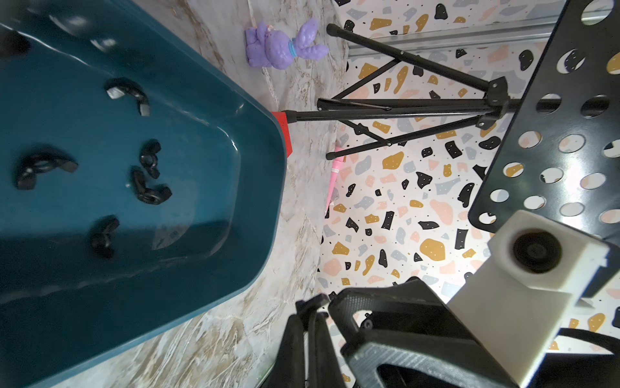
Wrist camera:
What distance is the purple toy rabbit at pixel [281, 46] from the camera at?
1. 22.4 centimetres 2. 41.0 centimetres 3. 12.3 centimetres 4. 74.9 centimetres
1. 22.4 centimetres
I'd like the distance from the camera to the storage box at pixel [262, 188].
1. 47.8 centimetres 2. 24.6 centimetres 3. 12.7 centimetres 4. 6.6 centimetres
2. 24.6 centimetres
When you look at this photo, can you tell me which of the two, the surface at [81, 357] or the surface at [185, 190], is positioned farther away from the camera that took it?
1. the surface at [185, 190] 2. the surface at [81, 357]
1. the surface at [185, 190]
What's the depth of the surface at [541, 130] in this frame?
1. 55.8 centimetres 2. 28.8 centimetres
2. 28.8 centimetres
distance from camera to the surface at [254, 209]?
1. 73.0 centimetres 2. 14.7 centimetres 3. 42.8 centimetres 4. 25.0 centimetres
4. 25.0 centimetres
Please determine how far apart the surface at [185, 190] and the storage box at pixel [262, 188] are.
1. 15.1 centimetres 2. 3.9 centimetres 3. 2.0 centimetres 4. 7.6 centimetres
4. 7.6 centimetres
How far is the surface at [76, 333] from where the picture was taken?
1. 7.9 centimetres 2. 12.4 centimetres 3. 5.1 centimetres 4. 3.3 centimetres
2. 12.4 centimetres
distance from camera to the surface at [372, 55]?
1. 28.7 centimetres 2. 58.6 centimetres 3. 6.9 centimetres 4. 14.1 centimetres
2. 58.6 centimetres
